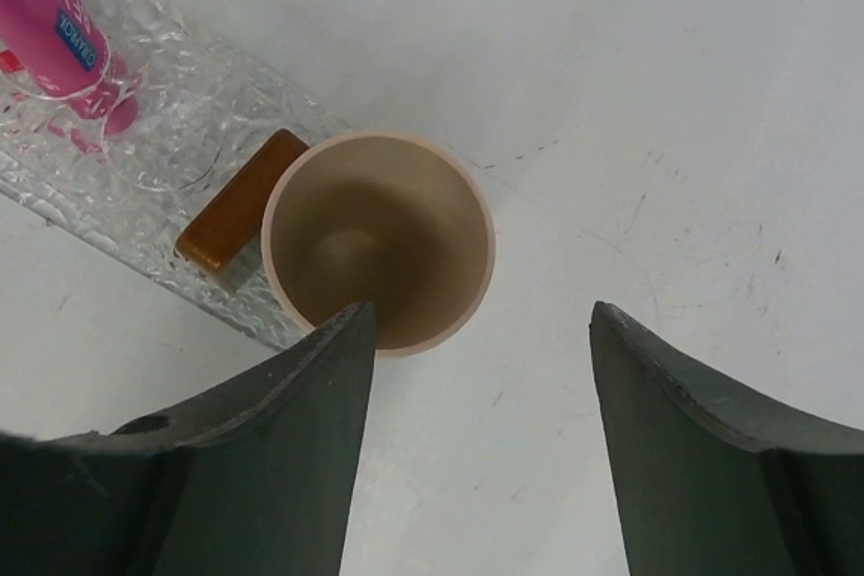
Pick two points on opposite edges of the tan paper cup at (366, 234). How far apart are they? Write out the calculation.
Real size ≈ 7.9 cm
Opposite edges: (267, 204), (490, 273)
Apparent size = sqrt((490 - 267)^2 + (273 - 204)^2) = 233 px
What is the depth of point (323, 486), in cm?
10.2
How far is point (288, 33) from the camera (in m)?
0.320
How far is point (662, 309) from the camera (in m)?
0.358
